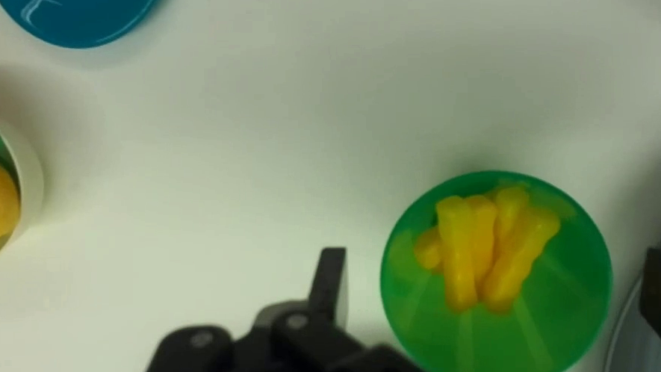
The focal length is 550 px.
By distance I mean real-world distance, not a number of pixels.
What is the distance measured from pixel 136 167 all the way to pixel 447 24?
16.8cm

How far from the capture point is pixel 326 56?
260 mm

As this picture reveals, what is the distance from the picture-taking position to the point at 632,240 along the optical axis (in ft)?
0.786

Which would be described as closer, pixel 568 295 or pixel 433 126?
pixel 568 295

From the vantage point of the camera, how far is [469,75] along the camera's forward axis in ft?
0.808

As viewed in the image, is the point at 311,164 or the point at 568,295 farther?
the point at 311,164

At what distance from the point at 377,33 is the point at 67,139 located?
166 millimetres

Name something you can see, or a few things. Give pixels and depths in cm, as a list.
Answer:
- green cup (568, 305): 19.1 cm

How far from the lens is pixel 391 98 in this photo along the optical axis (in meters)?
0.255

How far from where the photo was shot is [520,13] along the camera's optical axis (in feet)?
0.781

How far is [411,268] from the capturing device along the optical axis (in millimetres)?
219

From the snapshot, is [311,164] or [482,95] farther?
[311,164]

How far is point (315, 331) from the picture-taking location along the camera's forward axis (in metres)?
0.113

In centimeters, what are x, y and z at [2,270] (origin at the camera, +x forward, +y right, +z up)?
(31.4, -17.5, -4.6)

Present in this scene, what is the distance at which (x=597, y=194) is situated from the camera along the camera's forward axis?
24.0 centimetres

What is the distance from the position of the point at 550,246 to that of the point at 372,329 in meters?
0.105

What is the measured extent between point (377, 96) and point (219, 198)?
0.309 feet

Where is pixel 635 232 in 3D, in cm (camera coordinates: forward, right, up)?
(23.9, 14.0, -2.1)
